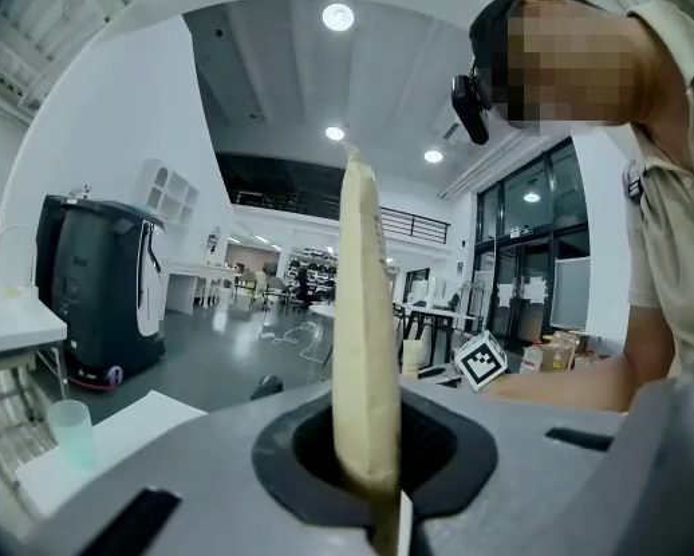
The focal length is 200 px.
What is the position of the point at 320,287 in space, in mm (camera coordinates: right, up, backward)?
(-810, -290, -6235)

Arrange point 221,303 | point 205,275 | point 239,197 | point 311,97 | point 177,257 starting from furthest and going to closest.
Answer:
1. point 239,197
2. point 311,97
3. point 221,303
4. point 205,275
5. point 177,257

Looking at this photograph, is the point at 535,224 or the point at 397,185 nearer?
the point at 535,224

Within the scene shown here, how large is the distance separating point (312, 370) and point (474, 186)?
6.55 metres

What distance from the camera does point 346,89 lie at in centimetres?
452.2

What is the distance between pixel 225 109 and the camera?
5.31 m

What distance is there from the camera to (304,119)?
5.94 metres

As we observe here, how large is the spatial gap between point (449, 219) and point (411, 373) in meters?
7.72

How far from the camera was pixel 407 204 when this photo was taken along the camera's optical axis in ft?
22.16

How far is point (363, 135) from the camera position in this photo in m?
6.06

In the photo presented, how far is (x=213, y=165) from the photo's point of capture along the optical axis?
3.15 metres

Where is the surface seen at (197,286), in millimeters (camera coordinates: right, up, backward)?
(-2791, -157, -3352)

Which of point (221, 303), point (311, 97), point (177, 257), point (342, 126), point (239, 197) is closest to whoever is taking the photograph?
point (177, 257)

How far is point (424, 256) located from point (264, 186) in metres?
6.66

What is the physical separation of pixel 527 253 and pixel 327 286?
5.49m

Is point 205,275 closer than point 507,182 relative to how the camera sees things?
Yes

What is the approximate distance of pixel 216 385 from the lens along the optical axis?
4.113 ft

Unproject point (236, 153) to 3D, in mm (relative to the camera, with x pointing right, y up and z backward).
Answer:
(-4079, 4487, -6218)

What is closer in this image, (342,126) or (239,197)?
(342,126)

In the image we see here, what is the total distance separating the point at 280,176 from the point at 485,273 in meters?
8.26

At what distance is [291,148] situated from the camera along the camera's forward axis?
20.633 ft

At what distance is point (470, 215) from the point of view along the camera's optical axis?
550.4 cm

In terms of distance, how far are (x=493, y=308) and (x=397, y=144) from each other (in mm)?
5968
